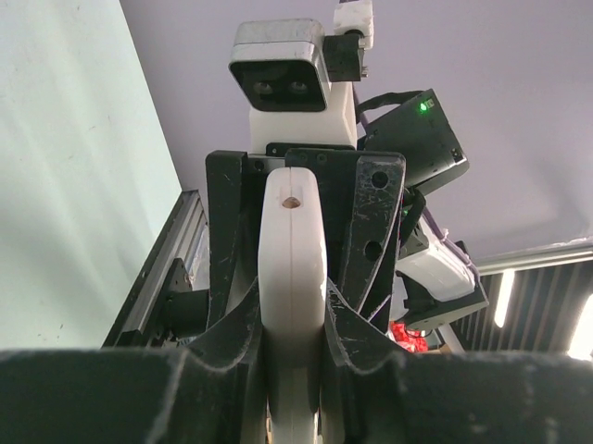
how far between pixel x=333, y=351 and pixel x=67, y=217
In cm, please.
33.0 cm
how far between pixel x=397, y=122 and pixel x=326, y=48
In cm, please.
9.7 cm
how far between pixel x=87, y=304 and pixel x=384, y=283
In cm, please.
28.8 cm
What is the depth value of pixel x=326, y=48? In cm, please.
16.1 cm
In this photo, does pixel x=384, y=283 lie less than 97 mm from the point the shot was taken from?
nope
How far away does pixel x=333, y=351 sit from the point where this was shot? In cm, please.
8.1 cm
